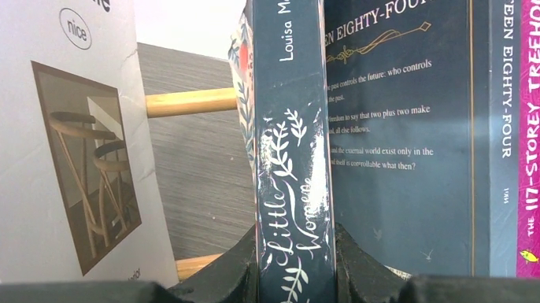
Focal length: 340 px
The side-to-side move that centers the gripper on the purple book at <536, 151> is 9.4 cm to the right.
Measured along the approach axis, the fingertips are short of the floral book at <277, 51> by 1.0 cm.
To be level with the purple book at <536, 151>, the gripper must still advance 1.4 cm.
